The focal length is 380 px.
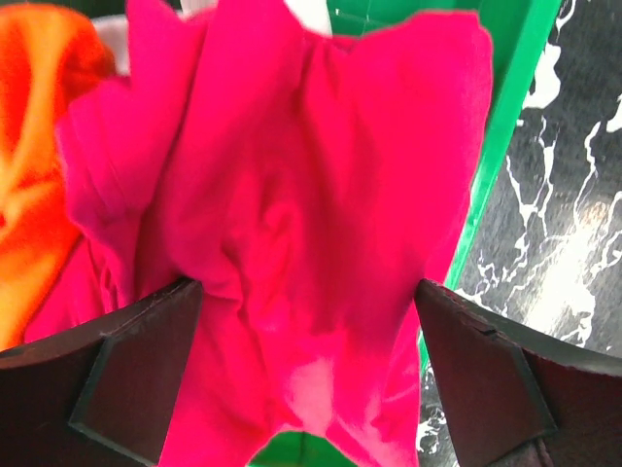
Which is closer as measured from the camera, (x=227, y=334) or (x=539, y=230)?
(x=227, y=334)

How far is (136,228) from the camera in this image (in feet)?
0.344

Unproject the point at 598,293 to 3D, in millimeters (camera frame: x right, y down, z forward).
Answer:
(182, 36, 239)

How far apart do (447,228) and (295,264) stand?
0.059 m

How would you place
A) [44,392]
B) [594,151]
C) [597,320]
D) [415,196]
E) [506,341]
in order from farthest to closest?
[597,320] > [594,151] > [415,196] > [506,341] > [44,392]

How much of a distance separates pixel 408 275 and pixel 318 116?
0.229ft

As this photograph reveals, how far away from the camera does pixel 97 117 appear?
0.299 feet

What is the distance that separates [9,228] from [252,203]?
72 mm

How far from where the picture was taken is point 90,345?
77mm

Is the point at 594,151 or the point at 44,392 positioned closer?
the point at 44,392

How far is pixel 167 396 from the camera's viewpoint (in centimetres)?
11.6

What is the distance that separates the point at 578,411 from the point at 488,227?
0.616 ft

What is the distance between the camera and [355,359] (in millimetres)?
149

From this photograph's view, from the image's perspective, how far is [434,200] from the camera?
0.455ft

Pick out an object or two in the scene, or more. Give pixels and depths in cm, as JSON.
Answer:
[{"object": "crimson-red shirt", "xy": [292, 194], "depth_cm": 14.7}, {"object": "orange shirt", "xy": [39, 145], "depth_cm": 10.1}, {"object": "green bin wall", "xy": [505, 107], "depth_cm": 15.3}]

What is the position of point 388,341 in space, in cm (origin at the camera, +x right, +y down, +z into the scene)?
(2.9, 4.0, 14.5)

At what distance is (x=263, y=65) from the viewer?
10.1 centimetres

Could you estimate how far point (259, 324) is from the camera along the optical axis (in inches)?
5.93
